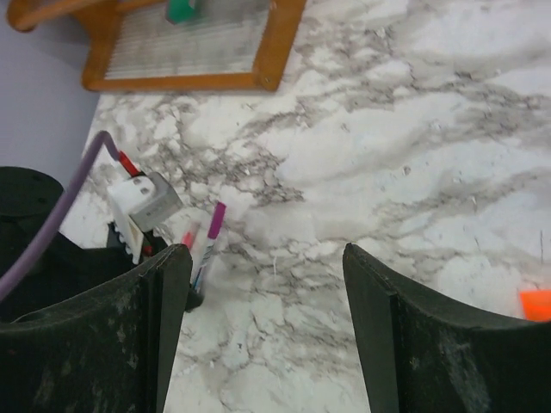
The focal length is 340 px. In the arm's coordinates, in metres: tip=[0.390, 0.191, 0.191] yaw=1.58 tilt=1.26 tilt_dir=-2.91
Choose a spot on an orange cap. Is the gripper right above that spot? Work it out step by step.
Orange cap: pixel (536, 300)
Where the gripper would land: (388, 285)
Offset right in the image ≈ 0.099 m
Offset up in the image ≈ -0.018 m
Image right, in the arm's axes = (cos(yaw), sin(yaw)) = (cos(1.58), sin(1.58)) = (-0.009, 1.000)
Image up, in the arm's axes = (-sin(yaw), cos(yaw)) = (-1.000, -0.009)
Move = offset right · image right + offset up · image up = 0.099 · (-0.009, 1.000) + (-0.018) · (-1.000, -0.009) = (0.017, 0.099) m
Target = tip + move = (0.390, 0.191) + (0.017, 0.099) = (0.407, 0.290) m
Distance to move = √(0.017² + 0.099²) = 0.100 m
Lined up (within 0.02 m)? 0.100 ≥ 0.02, so no
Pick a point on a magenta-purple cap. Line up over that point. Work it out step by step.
Magenta-purple cap: pixel (217, 221)
Where the gripper would land: (388, 285)
Offset right in the image ≈ -0.186 m
Offset up in the image ≈ 0.085 m
Image right, in the arm's axes = (cos(yaw), sin(yaw)) = (cos(1.58), sin(1.58)) = (-0.009, 1.000)
Image up, in the arm's axes = (-sin(yaw), cos(yaw)) = (-1.000, -0.009)
Move = offset right · image right + offset up · image up = -0.186 · (-0.009, 1.000) + 0.085 · (-1.000, -0.009) = (-0.083, -0.187) m
Target = tip + move = (0.390, 0.191) + (-0.083, -0.187) = (0.307, 0.004) m
Distance to move = √((-0.083)² + (-0.187)²) = 0.205 m
Lined up before moving (within 0.02 m)? 0.205 ≥ 0.02, so no
